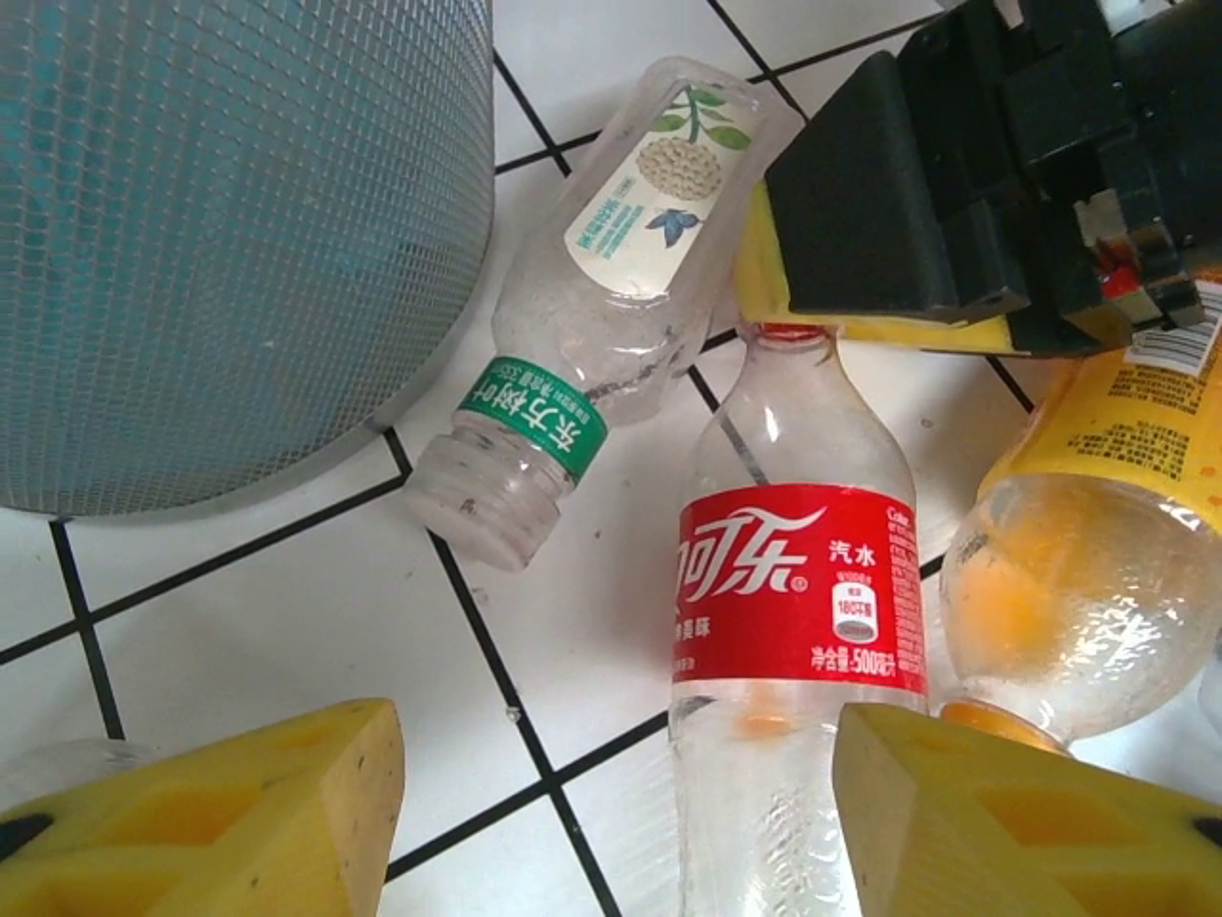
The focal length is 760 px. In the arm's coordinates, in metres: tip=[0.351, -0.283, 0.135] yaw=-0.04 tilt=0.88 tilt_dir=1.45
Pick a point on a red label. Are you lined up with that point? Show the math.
Red label: at (799, 574)
Spot straight below the gripper: (574, 769)
Error right in the picture ≈ 0.047 m
Error up in the picture ≈ 0.039 m
Picture right, in the arm's axes = (cos(yaw), sin(yaw)) = (cos(-0.04), sin(-0.04)) = (0.999, -0.040)
Picture up, in the arm's axes = (-sin(yaw), cos(yaw)) = (0.040, 0.999)
Move = error right × picture right + error up × picture up = 0.047 × (0.999, -0.040) + 0.039 × (0.040, 0.999) = (0.049, 0.037) m
New position = tip + move = (0.351, -0.283) + (0.049, 0.037) = (0.400, -0.246) m
Length of the move = √(0.049² + 0.037²) = 0.061 m
Lined up (within 0.02 m)? 0.061 ≥ 0.02, so no
